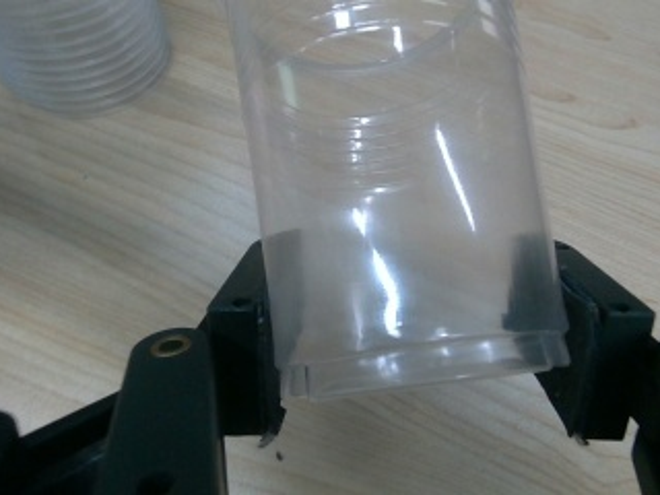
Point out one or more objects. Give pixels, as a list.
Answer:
- clear cup (401, 194)

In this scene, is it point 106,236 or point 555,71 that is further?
point 555,71

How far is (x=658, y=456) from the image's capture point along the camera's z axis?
0.200ft

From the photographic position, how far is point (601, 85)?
8.76 inches

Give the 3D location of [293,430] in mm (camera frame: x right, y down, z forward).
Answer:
(-11, 58, 145)

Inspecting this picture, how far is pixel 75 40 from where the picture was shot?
0.544 feet

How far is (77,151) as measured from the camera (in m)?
0.19

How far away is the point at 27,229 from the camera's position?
170 mm

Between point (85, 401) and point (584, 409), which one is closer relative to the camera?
point (584, 409)

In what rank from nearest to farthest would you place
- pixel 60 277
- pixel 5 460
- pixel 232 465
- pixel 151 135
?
pixel 5 460 < pixel 232 465 < pixel 60 277 < pixel 151 135

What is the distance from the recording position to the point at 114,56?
0.584 ft

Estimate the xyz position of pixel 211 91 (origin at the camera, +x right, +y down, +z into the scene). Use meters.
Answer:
(-0.052, -0.070, 0.204)

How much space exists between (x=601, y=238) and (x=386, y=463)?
0.420ft

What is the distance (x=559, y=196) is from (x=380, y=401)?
0.391 feet

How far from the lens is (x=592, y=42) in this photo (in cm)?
23.7

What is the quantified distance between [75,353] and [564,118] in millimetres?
228

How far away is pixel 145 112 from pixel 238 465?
0.15 meters

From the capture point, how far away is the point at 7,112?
0.630 feet
